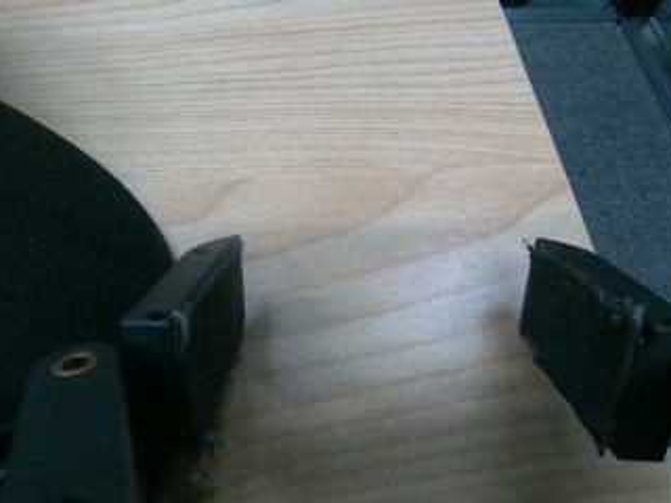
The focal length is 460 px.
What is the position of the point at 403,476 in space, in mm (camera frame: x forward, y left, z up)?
(94, -14, -47)

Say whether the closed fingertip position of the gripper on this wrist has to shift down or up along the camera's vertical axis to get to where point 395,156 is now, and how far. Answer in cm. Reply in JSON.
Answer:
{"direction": "up", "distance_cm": 3.4}

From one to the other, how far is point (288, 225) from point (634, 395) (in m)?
0.085

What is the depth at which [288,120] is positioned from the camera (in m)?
0.140

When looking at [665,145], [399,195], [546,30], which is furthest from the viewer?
[546,30]

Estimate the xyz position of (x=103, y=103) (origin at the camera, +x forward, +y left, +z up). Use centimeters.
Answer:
(14.5, 7.4, 4.7)

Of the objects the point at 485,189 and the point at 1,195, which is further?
the point at 485,189

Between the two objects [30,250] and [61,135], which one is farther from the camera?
[61,135]

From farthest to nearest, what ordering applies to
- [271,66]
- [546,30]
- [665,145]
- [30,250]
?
1. [546,30]
2. [665,145]
3. [271,66]
4. [30,250]

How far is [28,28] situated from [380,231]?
0.492 feet

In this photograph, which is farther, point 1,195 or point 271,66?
point 271,66

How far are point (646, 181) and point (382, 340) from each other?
995 mm

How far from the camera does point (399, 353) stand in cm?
10.6

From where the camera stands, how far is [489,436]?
0.320ft

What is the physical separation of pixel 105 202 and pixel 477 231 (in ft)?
0.321

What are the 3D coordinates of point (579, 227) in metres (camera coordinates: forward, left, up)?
(0.120, -0.065, 0.006)

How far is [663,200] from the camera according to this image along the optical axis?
2.831ft

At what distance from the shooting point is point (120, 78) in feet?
0.492

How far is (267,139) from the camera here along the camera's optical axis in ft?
0.448

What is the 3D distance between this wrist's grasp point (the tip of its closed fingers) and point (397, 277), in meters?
0.006

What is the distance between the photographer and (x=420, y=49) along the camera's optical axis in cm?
15.4

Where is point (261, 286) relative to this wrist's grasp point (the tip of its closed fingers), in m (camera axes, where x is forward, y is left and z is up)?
(0.002, 0.028, -0.002)

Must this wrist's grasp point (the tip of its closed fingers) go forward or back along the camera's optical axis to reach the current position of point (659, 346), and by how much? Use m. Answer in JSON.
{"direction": "back", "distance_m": 0.049}

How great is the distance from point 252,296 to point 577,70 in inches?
46.04

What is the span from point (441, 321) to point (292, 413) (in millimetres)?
41

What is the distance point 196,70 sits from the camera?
0.497 feet

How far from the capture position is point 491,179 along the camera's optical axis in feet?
0.422
